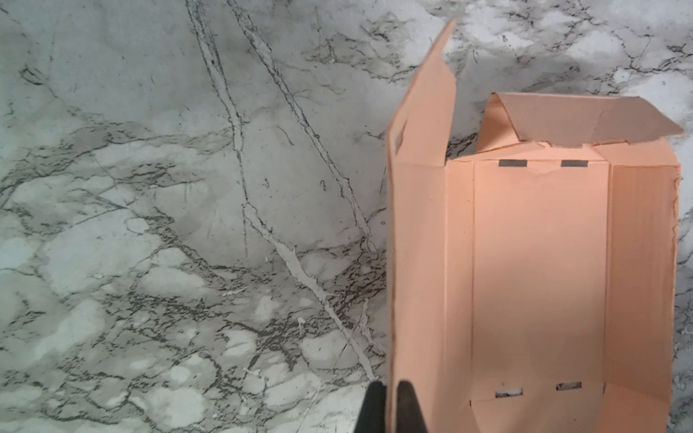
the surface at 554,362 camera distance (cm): 24
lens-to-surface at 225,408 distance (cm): 23
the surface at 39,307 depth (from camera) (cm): 22
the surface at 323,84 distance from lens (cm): 22
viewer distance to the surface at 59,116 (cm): 21
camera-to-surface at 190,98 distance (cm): 22
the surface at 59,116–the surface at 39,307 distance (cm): 10
